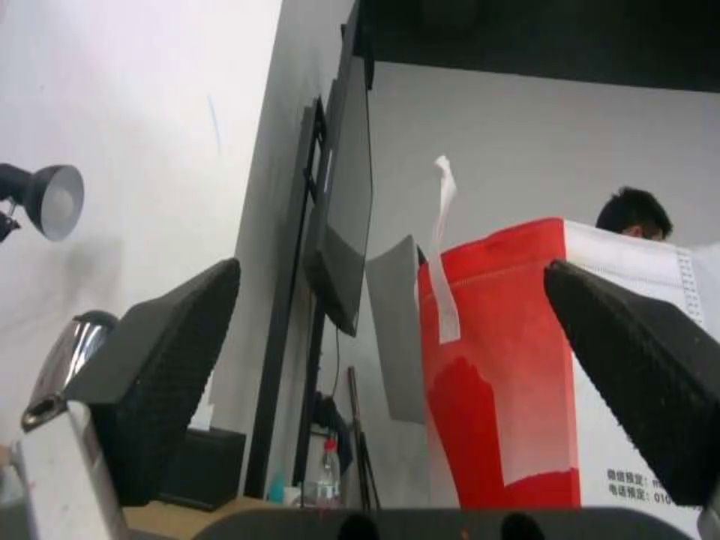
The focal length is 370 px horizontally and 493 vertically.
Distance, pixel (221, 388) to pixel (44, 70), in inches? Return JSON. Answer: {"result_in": 32.2}
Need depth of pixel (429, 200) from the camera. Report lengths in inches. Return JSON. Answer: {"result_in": 108.1}
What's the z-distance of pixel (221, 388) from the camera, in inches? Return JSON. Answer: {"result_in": 34.7}
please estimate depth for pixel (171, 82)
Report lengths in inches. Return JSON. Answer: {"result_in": 37.4}
